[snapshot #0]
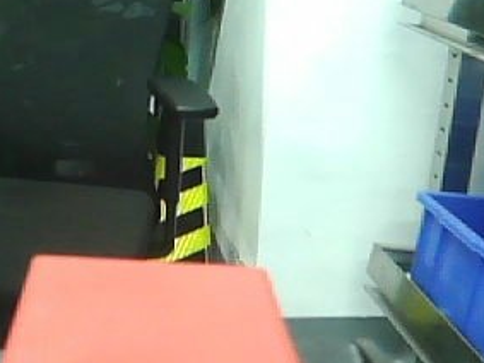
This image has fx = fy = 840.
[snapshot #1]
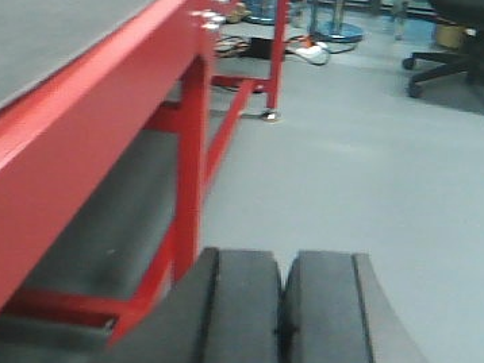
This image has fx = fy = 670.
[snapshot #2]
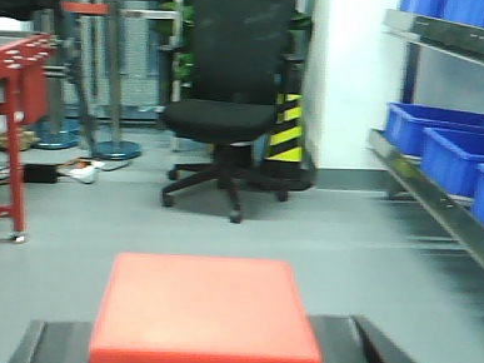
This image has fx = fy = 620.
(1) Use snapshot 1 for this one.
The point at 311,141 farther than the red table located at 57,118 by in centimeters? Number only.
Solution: 196
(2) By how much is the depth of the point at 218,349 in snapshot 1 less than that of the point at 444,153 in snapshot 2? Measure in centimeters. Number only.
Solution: 213
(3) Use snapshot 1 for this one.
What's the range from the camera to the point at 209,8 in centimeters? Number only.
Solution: 83
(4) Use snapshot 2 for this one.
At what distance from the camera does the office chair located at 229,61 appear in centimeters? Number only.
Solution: 309
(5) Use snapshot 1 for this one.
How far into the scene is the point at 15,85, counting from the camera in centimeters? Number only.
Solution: 53
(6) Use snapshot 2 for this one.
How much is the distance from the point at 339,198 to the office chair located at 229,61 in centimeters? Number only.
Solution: 86
